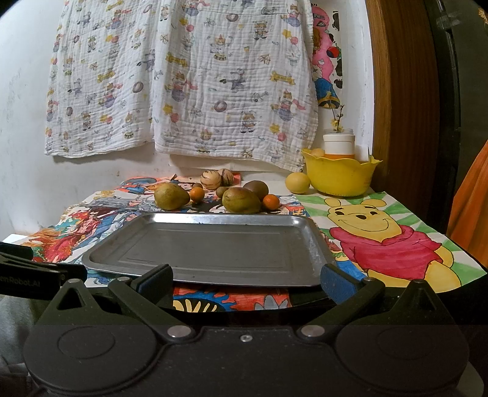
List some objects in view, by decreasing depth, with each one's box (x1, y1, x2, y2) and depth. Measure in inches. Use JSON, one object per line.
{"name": "yellow round fruit", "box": [310, 148, 325, 158], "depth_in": 22.6}
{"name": "white patterned curtain", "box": [45, 0, 318, 171], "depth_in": 22.1}
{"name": "yellow round fruit", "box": [285, 172, 310, 194], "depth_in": 21.6}
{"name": "yellow plastic basket", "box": [302, 149, 382, 197], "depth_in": 19.1}
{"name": "small orange fruit", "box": [189, 187, 205, 203], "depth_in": 19.1}
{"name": "small orange fruit", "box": [262, 194, 281, 211], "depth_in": 17.6}
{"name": "green mango", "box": [154, 182, 190, 211], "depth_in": 16.8}
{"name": "green mango", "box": [222, 187, 261, 214], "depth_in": 15.8}
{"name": "metal tray", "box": [82, 213, 334, 286], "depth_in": 11.8}

